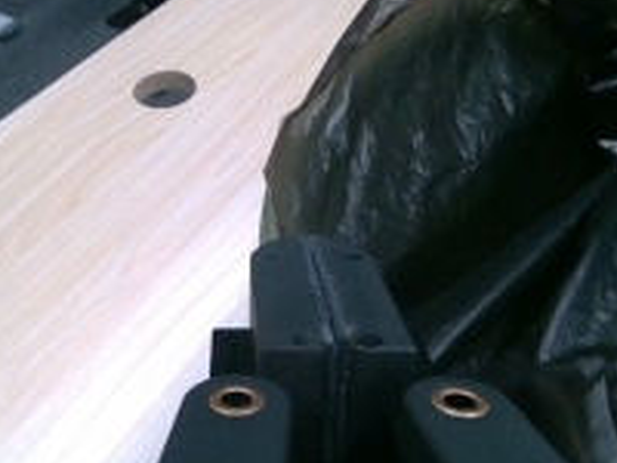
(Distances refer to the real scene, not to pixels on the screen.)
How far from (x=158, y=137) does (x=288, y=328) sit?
0.425 m

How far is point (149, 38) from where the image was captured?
1.904 ft

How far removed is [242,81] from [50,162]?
163mm

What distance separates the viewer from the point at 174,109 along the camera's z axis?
0.512 meters

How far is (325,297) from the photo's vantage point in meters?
0.096

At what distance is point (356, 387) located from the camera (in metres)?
0.084

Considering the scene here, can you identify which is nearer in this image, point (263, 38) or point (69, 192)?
point (69, 192)

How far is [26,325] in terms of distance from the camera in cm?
37.6

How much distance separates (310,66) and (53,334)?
0.302 metres

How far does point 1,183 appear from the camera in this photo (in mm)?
457

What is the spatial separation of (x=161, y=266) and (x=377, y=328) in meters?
0.335

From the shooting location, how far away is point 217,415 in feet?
0.232

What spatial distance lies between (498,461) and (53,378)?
334 mm

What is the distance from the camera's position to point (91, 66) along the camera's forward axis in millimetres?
552

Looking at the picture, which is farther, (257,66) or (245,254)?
(257,66)

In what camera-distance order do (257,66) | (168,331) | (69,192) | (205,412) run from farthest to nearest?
(257,66) > (69,192) > (168,331) > (205,412)

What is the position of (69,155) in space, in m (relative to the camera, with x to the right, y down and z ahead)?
(-0.175, -0.055, 0.477)

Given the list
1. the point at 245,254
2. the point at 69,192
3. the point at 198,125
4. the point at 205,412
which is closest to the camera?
the point at 205,412

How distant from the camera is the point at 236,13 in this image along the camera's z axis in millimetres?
605

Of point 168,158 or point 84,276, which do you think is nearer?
point 84,276

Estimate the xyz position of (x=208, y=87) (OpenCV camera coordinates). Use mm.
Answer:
(-81, -114, 530)

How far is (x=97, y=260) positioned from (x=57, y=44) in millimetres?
1562

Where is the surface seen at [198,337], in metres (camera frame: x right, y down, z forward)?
(-0.062, 0.060, 0.373)
